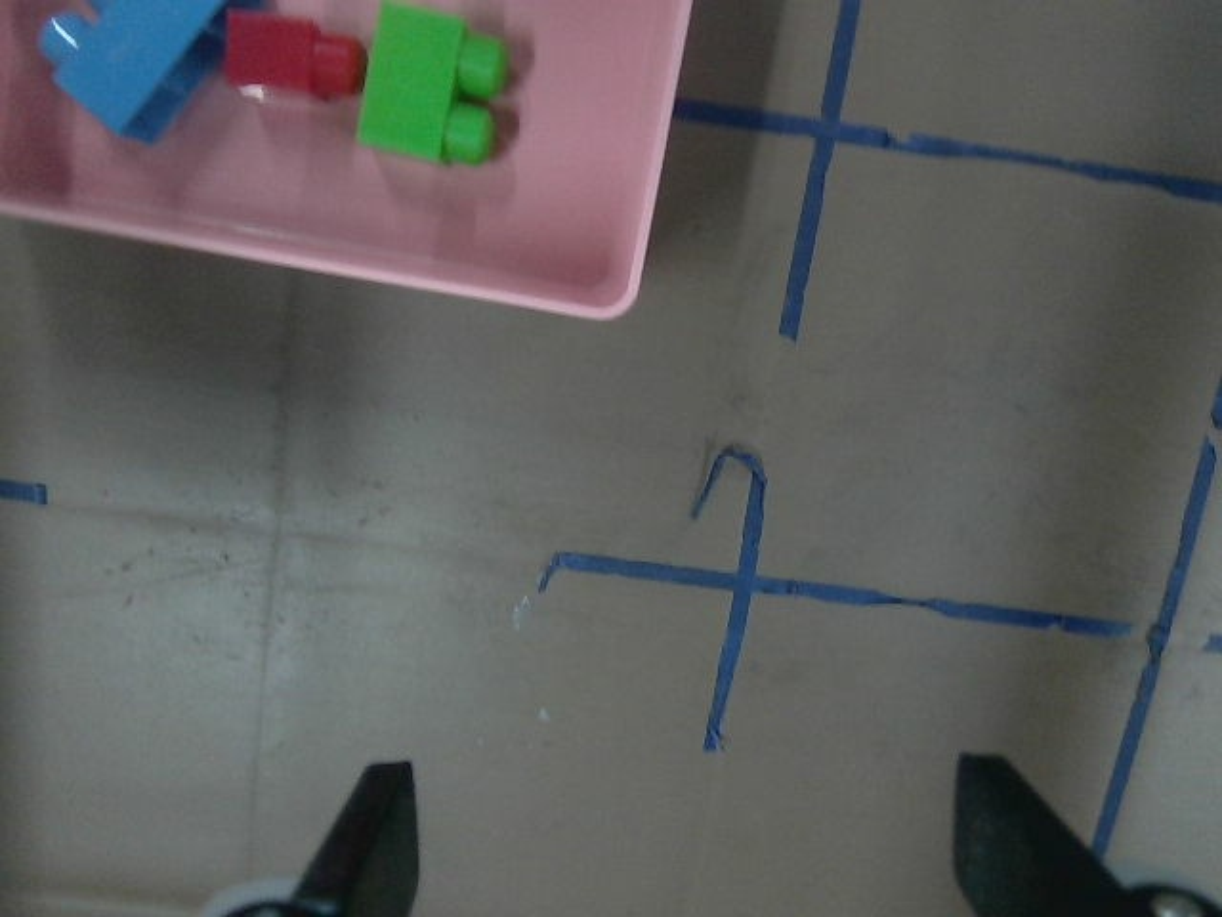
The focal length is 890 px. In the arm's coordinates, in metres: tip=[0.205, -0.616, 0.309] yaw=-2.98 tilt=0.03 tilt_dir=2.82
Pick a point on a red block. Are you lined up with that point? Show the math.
Red block: at (281, 52)
Going straight down, the gripper lands at: (622, 493)
Offset right in the picture ≈ -0.149 m
Offset up in the picture ≈ 0.210 m
Picture right, in the arm's axes = (cos(yaw), sin(yaw)) = (cos(-2.98), sin(-2.98)) = (-0.987, -0.161)
Picture up, in the arm's axes = (-sin(yaw), cos(yaw)) = (0.161, -0.987)
Move = offset right × picture right + offset up × picture up = -0.149 × (-0.987, -0.161) + 0.210 × (0.161, -0.987) = (0.181, -0.183) m
New position = tip + move = (0.205, -0.616) + (0.181, -0.183) = (0.386, -0.799) m
Distance to move = √(0.181² + (-0.183)²) = 0.257 m
Lined up (within 0.02 m)? 0.257 ≥ 0.02, so no
